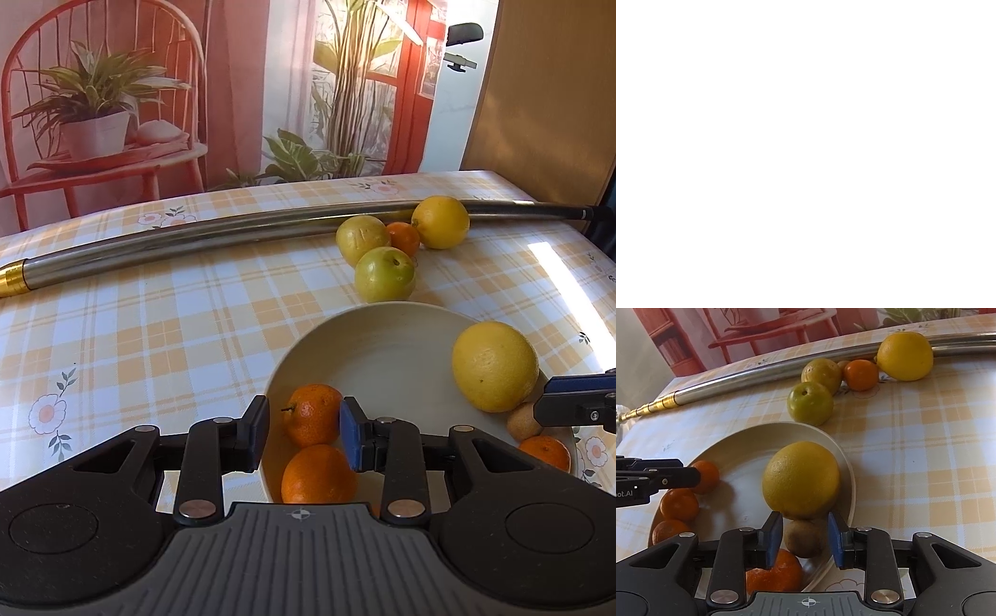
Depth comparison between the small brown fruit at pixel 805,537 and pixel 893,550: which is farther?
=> The small brown fruit at pixel 805,537, by depth.
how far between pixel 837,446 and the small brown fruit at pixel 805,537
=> approx 3.1 inches
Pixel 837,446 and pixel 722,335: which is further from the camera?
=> It's pixel 722,335.
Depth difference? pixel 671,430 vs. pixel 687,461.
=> 3.3 inches more distance.
